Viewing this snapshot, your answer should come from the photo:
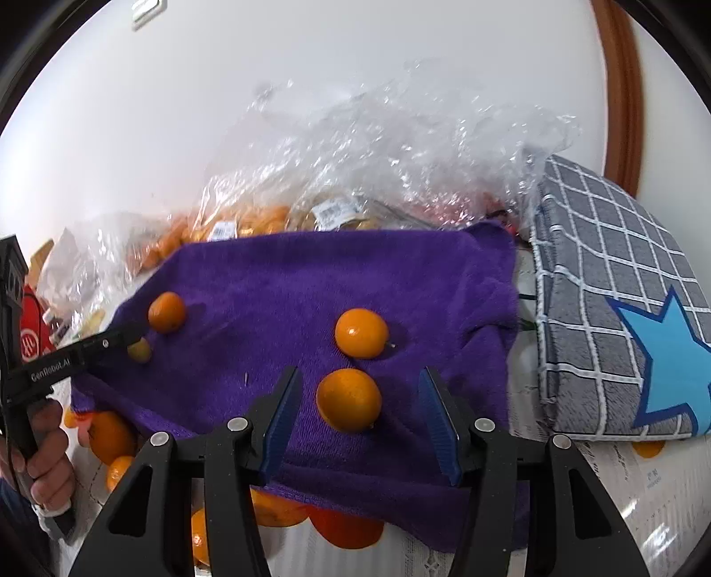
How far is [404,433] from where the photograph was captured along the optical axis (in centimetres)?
13.0

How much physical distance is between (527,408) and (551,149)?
243 mm

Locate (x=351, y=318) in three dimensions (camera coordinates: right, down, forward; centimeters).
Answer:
(-0.5, 1.0, 16.8)

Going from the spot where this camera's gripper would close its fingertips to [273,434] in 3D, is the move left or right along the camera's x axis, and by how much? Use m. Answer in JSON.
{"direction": "left", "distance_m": 0.027}

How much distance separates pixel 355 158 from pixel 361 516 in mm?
334

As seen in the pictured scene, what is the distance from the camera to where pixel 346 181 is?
0.291m

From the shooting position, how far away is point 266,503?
0.111 metres

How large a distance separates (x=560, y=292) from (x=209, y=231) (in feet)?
1.371

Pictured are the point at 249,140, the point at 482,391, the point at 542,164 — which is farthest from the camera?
the point at 249,140

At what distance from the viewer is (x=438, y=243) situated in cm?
22.4

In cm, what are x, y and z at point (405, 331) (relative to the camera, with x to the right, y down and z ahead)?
(3.2, 2.1, 19.1)

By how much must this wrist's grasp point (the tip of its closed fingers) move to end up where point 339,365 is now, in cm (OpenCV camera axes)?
(-1.5, 0.4, 4.1)

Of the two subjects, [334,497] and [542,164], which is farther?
[542,164]

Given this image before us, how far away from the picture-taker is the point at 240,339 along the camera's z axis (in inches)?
7.93

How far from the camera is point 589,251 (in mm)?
178

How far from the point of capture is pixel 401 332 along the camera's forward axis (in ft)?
0.625

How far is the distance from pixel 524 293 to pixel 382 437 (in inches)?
6.71

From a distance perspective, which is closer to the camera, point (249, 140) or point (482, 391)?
point (482, 391)

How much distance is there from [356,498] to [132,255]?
427 mm

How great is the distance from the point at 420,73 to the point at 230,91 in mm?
311

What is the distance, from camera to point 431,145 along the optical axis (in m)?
0.246

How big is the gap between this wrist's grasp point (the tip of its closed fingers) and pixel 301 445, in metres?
0.055

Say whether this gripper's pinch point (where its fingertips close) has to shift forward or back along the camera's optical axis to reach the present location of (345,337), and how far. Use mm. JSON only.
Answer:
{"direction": "forward", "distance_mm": 37}

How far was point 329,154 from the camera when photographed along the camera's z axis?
30.6 centimetres

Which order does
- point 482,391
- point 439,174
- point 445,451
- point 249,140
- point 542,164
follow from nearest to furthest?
point 445,451 < point 482,391 < point 542,164 < point 439,174 < point 249,140

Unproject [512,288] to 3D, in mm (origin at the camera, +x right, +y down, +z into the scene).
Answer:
(89, -8, 143)

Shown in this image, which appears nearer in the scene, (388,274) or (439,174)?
(388,274)
